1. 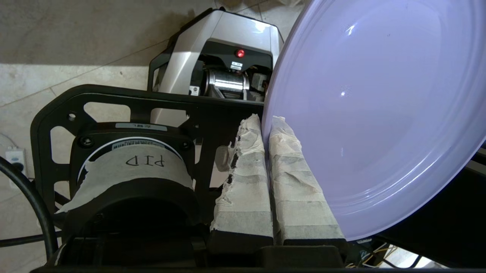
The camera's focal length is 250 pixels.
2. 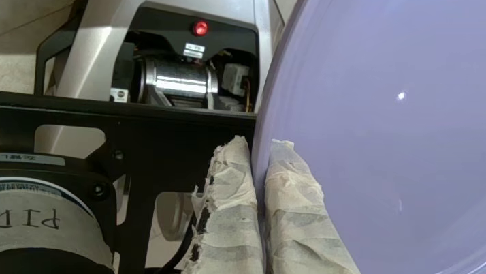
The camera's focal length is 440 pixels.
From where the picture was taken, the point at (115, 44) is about 79.2 cm away.
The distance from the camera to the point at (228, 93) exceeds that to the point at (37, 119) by 70.9 cm.
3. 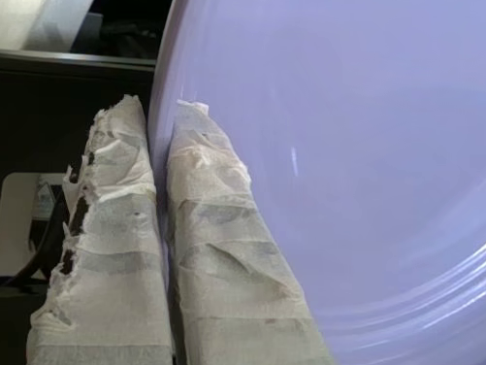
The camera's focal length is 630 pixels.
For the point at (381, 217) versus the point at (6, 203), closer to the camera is the point at (381, 217).
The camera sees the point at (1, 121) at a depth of 23.1 cm.
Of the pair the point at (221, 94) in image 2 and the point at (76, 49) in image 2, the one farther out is the point at (221, 94) in image 2.
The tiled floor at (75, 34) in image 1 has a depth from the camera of 79.9 cm.
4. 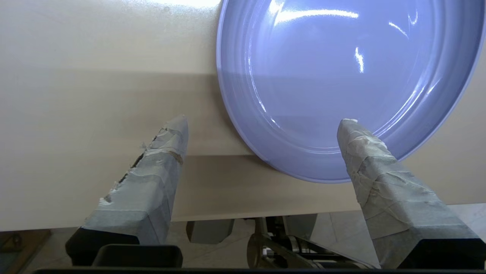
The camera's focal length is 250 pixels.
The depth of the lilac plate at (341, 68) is 19.1 cm.
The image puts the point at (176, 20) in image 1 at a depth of 88.2 cm.
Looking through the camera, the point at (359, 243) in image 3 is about 20.6 cm away.
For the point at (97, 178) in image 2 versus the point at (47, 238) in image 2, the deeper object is the point at (97, 178) in image 2.
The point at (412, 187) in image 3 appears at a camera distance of 20.9 cm.
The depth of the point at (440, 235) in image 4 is 6.9 cm.
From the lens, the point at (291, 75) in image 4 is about 18.5 cm away.
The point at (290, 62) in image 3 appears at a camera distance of 16.4 cm.
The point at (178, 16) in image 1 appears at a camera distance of 87.7 cm.
